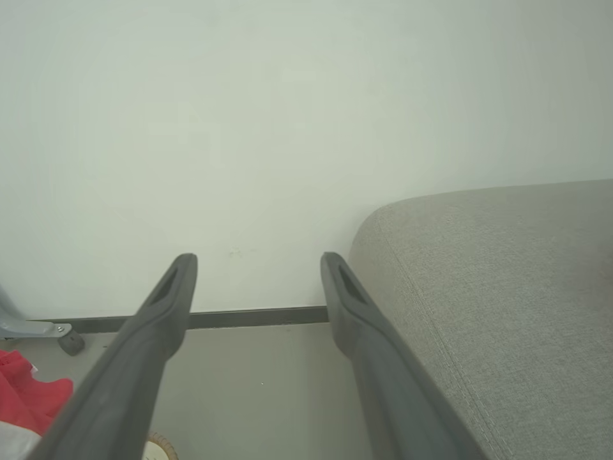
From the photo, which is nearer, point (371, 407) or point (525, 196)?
point (371, 407)

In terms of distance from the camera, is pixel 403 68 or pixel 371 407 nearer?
pixel 371 407

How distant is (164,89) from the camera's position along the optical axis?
1.702 feet

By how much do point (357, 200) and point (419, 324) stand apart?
1.108 feet

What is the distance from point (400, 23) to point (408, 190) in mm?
266

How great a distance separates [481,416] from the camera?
0.747 feet

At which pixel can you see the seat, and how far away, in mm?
(500, 268), 336 mm

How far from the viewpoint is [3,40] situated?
463mm

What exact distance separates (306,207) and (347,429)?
1.355ft

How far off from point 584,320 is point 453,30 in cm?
43.8

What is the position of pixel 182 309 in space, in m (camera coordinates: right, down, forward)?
(-0.037, 0.023, 0.087)

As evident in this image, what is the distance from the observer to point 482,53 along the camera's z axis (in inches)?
20.20

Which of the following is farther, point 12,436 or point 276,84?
point 276,84

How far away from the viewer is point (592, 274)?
12.05 inches

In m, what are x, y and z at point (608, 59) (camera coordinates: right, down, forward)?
(0.465, -0.263, 0.516)

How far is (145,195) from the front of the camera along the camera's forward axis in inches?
23.64

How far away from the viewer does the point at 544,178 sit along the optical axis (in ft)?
1.99

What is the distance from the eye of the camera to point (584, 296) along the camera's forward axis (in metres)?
0.28
